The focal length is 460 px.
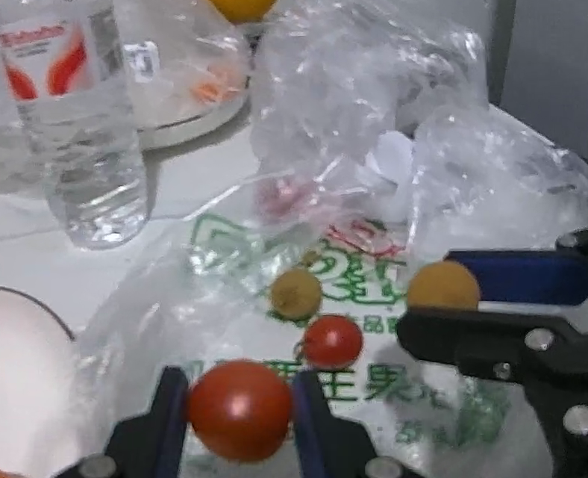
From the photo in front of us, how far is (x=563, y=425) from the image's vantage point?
7.5cm

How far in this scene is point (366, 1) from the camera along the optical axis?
252 mm

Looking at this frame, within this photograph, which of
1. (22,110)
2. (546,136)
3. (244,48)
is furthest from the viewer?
(546,136)

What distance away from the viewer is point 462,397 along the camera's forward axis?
204mm

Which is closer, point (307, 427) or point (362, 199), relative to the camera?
point (307, 427)

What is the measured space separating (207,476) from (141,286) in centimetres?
9.1

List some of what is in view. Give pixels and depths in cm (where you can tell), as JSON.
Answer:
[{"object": "small red tomato", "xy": [332, 340], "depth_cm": 20.6}, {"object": "brown fruit", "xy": [443, 285], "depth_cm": 14.1}, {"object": "printed plastic bag", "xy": [397, 393], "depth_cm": 20.7}, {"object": "yellowish fruit", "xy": [295, 293], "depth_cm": 22.9}, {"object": "water bottle", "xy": [67, 85]}, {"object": "white plate", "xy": [1, 385], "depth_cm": 19.2}]

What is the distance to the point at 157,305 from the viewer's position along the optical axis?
0.652ft

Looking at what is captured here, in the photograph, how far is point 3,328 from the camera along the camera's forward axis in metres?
0.20

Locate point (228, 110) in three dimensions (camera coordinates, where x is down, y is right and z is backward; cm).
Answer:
(-10.9, -5.3, -37.3)

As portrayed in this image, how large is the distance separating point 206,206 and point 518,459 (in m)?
0.21

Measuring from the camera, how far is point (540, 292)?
0.14 meters

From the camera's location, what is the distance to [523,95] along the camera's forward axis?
1.898ft

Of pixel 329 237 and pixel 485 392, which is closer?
pixel 485 392

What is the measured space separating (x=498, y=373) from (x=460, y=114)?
20.0 cm

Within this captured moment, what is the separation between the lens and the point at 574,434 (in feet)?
0.23

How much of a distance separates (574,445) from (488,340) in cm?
4.6

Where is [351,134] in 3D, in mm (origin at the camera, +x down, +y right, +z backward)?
(-61, 35, -264)
